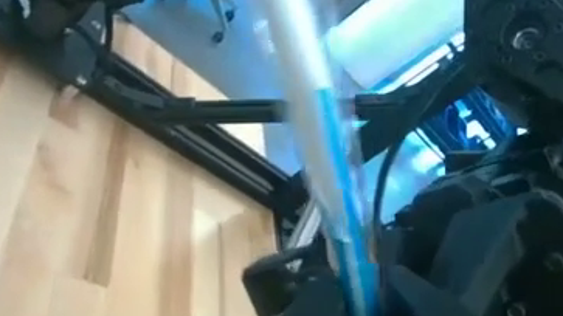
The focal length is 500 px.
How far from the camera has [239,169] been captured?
676 millimetres

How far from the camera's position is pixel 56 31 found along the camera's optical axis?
0.507 metres

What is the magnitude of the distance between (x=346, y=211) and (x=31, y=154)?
1.414ft

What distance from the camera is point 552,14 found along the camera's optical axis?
0.206 meters

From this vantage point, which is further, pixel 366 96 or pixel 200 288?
pixel 366 96

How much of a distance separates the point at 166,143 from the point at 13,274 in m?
0.264

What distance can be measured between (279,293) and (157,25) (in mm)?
2472

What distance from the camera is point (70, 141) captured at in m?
0.500

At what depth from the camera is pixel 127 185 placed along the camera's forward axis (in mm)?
525

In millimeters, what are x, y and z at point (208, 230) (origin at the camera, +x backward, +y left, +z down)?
(-581, 83, 84)

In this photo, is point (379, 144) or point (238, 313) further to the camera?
point (379, 144)

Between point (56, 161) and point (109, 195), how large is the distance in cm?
5.6

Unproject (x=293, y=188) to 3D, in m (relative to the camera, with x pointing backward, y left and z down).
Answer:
(-0.697, -0.018, 0.043)

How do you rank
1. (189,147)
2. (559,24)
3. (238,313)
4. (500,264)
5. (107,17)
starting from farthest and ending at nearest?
(189,147)
(107,17)
(238,313)
(559,24)
(500,264)

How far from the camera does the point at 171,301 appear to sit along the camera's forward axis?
474mm

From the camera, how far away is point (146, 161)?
571 mm

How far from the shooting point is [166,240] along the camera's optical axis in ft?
1.705

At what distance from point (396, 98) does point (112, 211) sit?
0.344 m

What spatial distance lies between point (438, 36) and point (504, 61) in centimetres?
469.5

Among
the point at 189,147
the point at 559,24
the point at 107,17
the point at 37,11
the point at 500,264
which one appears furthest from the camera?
the point at 189,147

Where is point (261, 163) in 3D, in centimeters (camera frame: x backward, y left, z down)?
(-71.8, 2.7, 0.9)

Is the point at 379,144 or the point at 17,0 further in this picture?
the point at 379,144

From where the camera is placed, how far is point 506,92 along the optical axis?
0.715 feet
